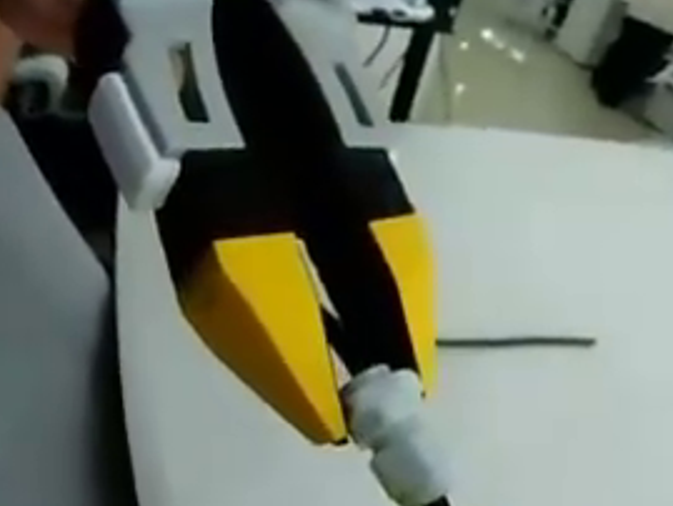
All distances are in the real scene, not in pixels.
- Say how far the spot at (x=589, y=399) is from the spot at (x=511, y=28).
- 429.3 cm
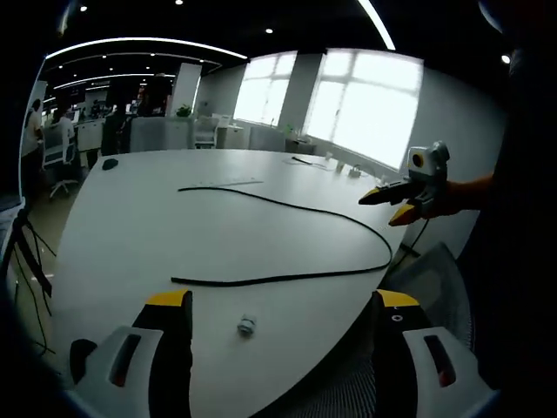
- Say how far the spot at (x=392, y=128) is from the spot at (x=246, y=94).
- 381.4 cm
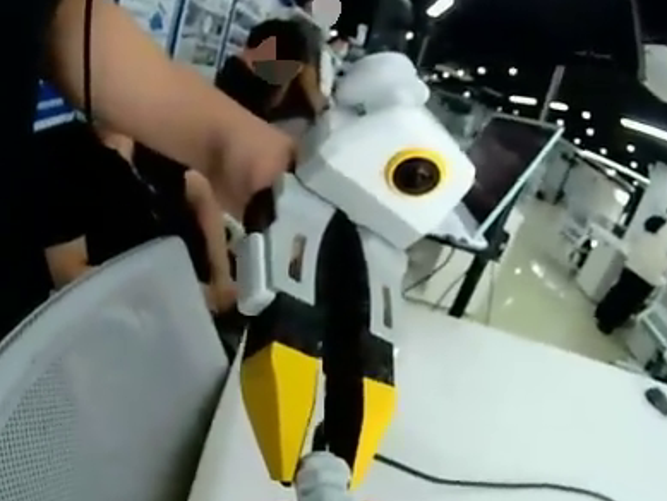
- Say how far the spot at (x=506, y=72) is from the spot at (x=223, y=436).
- 561.3 cm
